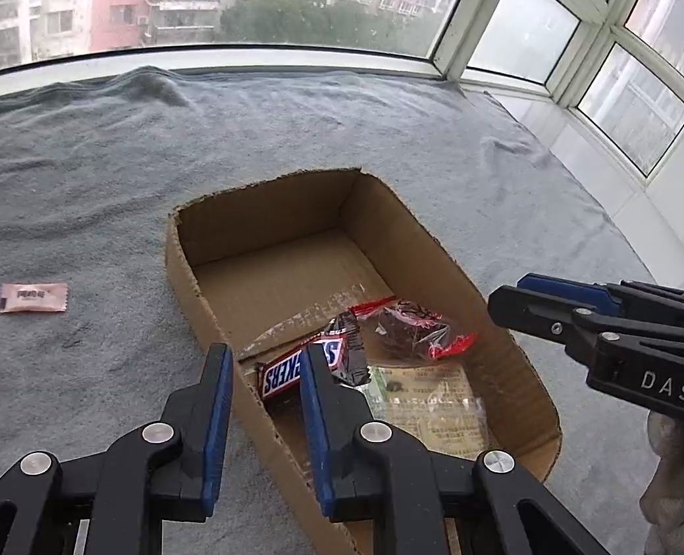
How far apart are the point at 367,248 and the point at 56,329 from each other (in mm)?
245

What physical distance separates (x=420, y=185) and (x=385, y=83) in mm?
269

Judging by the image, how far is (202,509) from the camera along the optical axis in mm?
65

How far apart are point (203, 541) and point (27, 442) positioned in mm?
114

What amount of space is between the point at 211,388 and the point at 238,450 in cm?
14.6

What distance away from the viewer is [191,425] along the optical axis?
0.080 m

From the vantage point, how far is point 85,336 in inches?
8.46

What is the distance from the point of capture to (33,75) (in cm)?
31.3

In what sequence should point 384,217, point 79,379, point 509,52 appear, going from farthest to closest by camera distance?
point 509,52
point 384,217
point 79,379

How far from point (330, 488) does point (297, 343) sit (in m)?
0.203

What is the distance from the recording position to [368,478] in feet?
0.242

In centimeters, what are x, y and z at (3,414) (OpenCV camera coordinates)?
(-18.9, 8.6, 16.3)

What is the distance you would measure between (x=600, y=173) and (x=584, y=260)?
577 millimetres

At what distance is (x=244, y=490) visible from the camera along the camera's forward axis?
20.3 centimetres

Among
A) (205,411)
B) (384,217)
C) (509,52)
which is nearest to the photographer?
(205,411)

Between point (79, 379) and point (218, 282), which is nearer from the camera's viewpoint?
point (79, 379)

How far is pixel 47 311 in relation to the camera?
8.30 inches

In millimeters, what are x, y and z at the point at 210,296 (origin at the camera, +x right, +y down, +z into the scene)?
(-89, 14, 264)

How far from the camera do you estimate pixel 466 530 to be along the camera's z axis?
0.071 m

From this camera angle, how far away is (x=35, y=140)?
28.5cm

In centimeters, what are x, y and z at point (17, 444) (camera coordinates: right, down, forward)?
(-17.5, 10.0, 15.8)

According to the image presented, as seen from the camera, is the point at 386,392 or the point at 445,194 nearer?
the point at 386,392

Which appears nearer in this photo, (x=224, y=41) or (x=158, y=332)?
(x=158, y=332)
